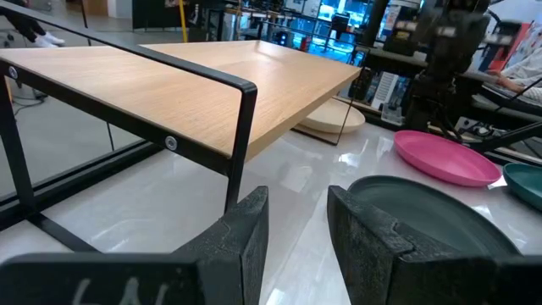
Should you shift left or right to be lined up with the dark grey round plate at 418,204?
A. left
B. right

B

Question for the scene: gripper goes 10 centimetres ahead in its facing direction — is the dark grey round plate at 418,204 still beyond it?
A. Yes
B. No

A

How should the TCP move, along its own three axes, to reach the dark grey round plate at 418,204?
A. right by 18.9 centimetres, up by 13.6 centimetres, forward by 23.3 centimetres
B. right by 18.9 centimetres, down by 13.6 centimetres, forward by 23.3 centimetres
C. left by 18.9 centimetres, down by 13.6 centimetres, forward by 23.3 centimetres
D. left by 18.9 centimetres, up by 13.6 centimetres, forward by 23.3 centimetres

B

